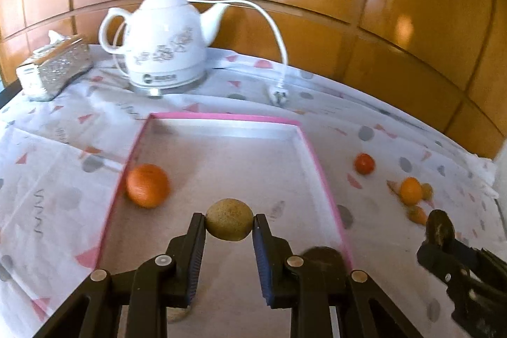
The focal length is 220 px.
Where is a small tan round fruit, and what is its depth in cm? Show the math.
Position in the image: (228, 218)
Edges: (205, 216), (252, 223)
Span in pixels = √((252 − 205)² + (223 − 216)²) = 48 px
Physical span ≈ 2.6 cm
Depth = focal length × physical span / span in pixels = 220 × 2.6 / 48 = 11.9 cm
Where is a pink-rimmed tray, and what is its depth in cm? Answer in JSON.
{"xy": [320, 177], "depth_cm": 19.4}
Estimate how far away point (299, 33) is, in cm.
36.4
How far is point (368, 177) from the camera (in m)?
0.245
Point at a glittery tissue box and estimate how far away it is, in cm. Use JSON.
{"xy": [53, 68], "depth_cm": 30.5}
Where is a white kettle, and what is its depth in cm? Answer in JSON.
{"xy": [162, 40], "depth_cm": 27.3}
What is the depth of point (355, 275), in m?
0.064
